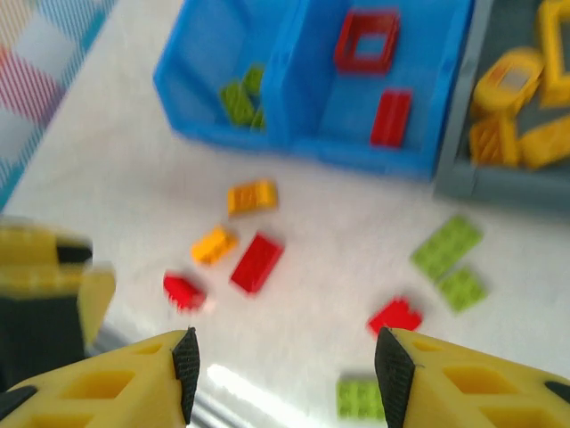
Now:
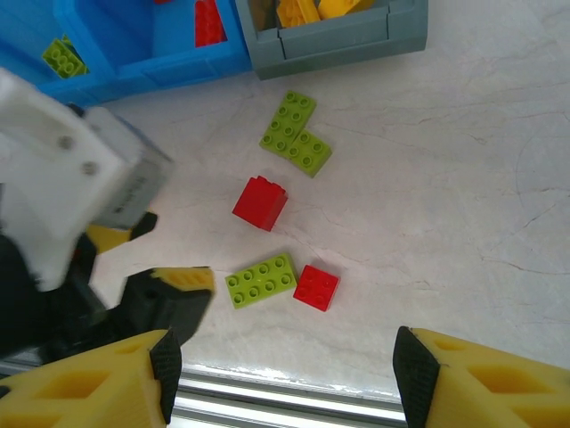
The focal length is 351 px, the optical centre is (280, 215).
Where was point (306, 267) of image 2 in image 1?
hidden
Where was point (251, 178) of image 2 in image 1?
[394, 299]
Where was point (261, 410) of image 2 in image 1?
out of view
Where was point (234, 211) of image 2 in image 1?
[367, 324]
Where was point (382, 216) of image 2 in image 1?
hidden
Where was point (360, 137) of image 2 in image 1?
[523, 293]
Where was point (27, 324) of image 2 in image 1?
moved
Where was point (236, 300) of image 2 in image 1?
[340, 410]
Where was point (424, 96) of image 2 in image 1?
out of view
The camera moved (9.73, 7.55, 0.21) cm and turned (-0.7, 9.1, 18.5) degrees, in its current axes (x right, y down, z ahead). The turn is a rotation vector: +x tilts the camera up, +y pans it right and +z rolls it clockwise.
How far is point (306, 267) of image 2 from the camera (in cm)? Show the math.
In image 1: hidden, so can't triangulate
Depth by eye ≈ 31.1 cm
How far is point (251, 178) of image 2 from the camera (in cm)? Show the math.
In image 1: (394, 299)
Lens distortion: small
Without the rotation = (394, 299) rotated by (0.7, -9.1, -18.5) degrees = (354, 261)
Shift in x = 354 - 251 = 103 px
Pixels from centre = 354 - 280 = 74 px
Depth = (focal length × move right - pixels from centre × move ahead) / shift = (351 × 9.73 - 74 × 0.21) / 103 = (3415.23 - 15.54) / 103 = 3399.69 / 103 = 33.0 cm
